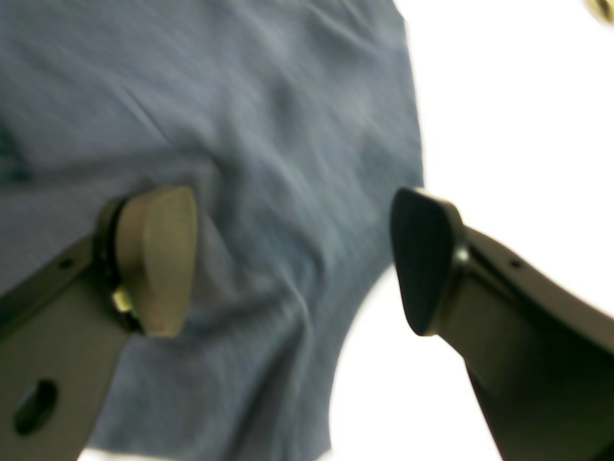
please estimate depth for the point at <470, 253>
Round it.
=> Approximately 8 cm.
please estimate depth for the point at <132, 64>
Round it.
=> Approximately 20 cm.
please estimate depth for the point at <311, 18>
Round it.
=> Approximately 24 cm.
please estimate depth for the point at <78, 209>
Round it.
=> Approximately 16 cm.
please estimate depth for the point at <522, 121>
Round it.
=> Approximately 29 cm.
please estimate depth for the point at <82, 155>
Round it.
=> Approximately 17 cm.
